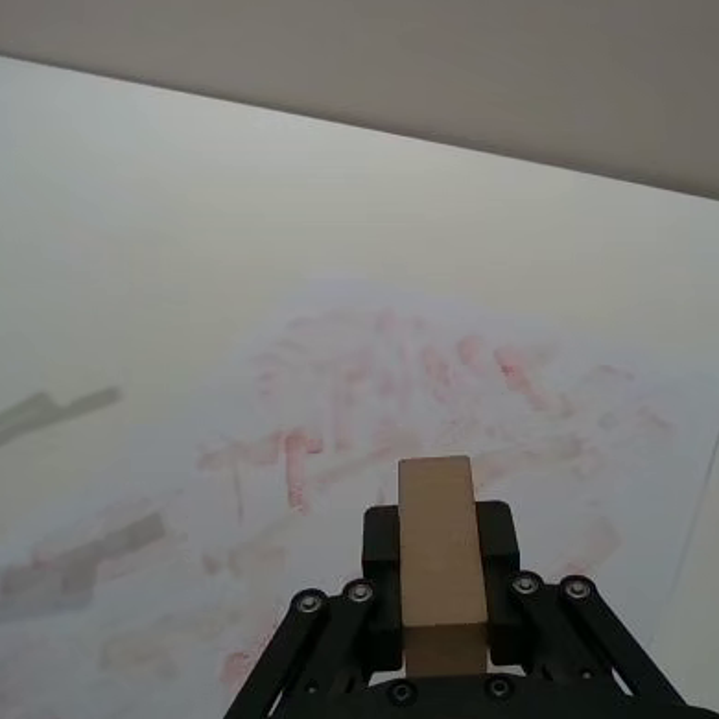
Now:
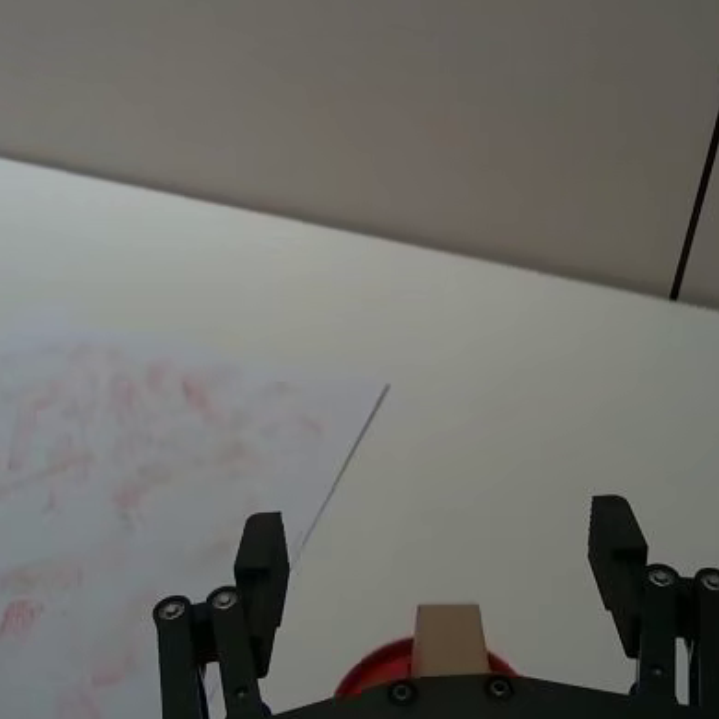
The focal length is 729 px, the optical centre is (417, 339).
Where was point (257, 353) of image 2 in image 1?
[574, 327]
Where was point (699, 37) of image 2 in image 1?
out of view
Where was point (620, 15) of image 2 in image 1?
out of view
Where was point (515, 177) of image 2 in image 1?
out of view
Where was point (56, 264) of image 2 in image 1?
[341, 219]
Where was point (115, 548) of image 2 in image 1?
hidden
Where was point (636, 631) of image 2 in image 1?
on the gripper
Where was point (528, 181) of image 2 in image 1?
out of view
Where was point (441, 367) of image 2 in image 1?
out of view
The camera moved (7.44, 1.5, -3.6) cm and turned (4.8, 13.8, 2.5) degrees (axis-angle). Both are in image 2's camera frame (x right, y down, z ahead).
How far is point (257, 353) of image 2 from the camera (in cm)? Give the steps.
Same point in image 1: (574, 327)
Lens distortion: small
Corrected for the turn = (574, 327) rotated by (-4.8, -13.8, -2.5) degrees = (397, 385)
Parallax in x = 397 - 257 = 140 px
Pixels from centre = 397 - 417 = -20 px
Depth = (focal length × move right - pixels from centre × move ahead) / parallax = (729 × 7.44 - (-20) × (-3.6)) / 140 = (5423.76 - 72) / 140 = 5351.76 / 140 = 38.2 cm
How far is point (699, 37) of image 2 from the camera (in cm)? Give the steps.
Same point in image 1: out of view, so can't triangulate
Estimated depth ≈ 37.4 cm
